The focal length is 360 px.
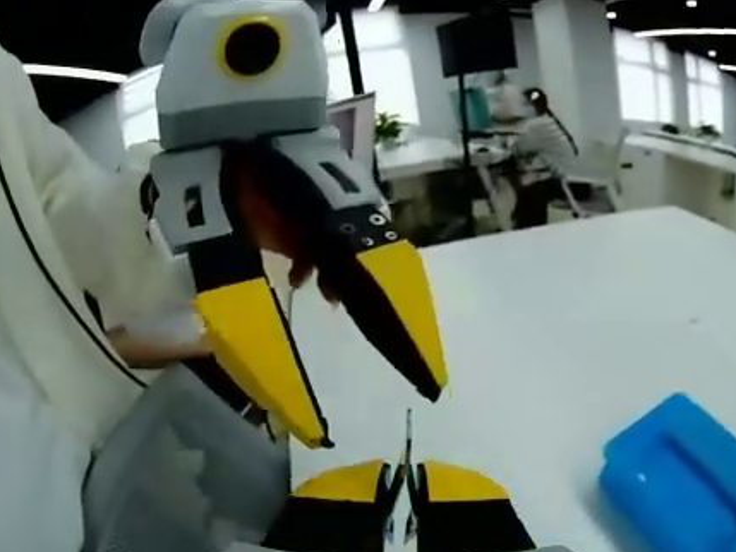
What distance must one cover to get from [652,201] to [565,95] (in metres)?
1.769

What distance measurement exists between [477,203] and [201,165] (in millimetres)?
2436

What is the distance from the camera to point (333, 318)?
59.0 cm

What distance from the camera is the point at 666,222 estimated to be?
28.82 inches

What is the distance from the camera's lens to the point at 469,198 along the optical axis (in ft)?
6.837

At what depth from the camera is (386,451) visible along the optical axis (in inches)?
13.18

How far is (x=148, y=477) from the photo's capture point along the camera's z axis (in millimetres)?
218

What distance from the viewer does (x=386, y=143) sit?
3.135 m

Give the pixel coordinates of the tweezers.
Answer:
[407, 439]

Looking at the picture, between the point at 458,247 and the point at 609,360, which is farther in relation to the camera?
the point at 458,247

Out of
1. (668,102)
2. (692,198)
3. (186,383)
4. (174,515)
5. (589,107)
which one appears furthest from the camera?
(668,102)

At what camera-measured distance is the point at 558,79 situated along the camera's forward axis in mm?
3344

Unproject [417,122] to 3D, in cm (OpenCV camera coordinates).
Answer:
(62.0, -201.5, 442.3)

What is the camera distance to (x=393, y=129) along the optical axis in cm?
308.9

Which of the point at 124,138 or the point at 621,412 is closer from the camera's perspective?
the point at 621,412

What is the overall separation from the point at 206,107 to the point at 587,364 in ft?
1.502

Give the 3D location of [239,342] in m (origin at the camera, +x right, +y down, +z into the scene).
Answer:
(-0.040, 0.020, 0.106)

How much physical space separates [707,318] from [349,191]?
59.1cm
